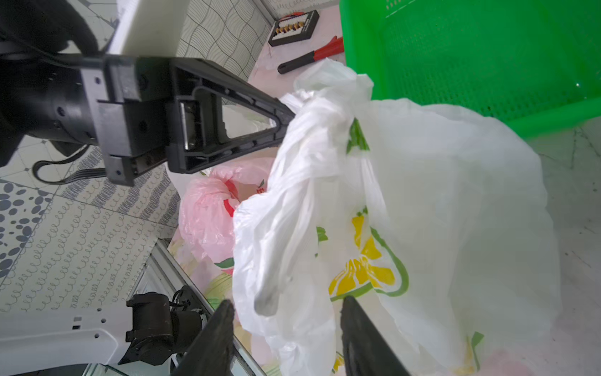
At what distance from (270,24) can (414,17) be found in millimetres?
489

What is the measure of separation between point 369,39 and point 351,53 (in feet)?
0.33

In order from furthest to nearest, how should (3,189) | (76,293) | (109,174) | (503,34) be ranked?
(76,293), (3,189), (503,34), (109,174)

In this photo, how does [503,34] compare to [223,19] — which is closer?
[503,34]

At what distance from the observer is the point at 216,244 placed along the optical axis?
27.2 cm

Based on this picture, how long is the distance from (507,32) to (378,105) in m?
0.36

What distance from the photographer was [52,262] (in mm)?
505

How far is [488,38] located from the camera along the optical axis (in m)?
0.35

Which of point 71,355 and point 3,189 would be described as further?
point 3,189

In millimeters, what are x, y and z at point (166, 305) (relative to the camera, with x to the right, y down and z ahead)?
(-229, 185, 401)

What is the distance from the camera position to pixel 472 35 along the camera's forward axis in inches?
14.47

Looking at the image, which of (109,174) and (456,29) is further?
(456,29)

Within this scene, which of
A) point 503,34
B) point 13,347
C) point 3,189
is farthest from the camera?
point 3,189

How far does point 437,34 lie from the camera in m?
0.40

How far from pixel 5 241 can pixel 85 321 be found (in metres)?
0.33

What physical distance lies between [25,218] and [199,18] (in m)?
0.58

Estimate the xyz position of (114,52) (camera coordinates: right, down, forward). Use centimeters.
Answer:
(-10.2, -6.9, 12.0)

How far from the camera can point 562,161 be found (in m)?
0.28

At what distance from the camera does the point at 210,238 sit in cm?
27.6

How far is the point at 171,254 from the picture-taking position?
2.018 ft

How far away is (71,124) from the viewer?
14.4cm

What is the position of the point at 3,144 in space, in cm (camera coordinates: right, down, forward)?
(-19.8, -2.7, 14.4)

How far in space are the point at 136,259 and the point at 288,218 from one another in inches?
28.43
